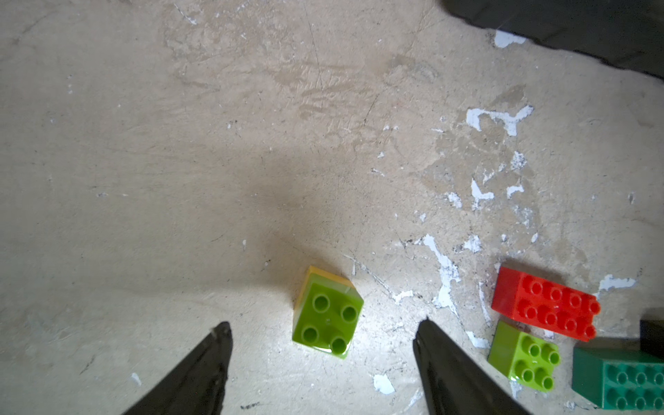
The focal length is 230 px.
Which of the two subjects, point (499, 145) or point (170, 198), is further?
point (499, 145)

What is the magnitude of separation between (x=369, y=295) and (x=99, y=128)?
211 millimetres

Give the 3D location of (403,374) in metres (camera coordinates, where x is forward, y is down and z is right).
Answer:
(0.168, 0.116, 0.053)

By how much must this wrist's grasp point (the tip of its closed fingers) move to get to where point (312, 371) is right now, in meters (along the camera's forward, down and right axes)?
(0.066, 0.059, -0.012)

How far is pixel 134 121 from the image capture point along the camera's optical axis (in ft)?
0.507

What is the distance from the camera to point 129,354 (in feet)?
0.486

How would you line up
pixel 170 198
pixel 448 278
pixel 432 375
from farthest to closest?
1. pixel 448 278
2. pixel 170 198
3. pixel 432 375

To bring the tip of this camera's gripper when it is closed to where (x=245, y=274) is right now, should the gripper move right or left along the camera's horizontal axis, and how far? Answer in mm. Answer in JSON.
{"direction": "left", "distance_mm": 58}

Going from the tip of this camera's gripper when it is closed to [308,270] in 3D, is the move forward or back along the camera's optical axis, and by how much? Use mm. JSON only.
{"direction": "forward", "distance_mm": 65}

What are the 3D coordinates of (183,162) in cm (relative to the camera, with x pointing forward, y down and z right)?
(15.7, -2.6, -9.9)

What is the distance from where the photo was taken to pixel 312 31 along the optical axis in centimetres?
17.2

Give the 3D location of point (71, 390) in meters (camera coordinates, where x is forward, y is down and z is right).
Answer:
(0.144, 0.109, -0.160)

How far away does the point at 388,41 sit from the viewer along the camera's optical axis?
0.178m

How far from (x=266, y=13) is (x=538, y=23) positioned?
19.6cm

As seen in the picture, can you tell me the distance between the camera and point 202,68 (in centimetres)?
16.1

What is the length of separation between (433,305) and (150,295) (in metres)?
0.197

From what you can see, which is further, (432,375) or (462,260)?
(462,260)

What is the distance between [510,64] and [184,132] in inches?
10.12

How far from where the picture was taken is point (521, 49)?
192mm

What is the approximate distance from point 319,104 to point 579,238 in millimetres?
235

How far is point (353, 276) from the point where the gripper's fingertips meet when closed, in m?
0.074

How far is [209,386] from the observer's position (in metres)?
0.079

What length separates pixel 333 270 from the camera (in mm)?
166

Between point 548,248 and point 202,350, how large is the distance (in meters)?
0.245

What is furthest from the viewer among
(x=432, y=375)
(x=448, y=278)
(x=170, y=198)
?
(x=448, y=278)

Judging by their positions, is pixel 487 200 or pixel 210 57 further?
pixel 487 200

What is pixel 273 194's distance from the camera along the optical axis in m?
0.163
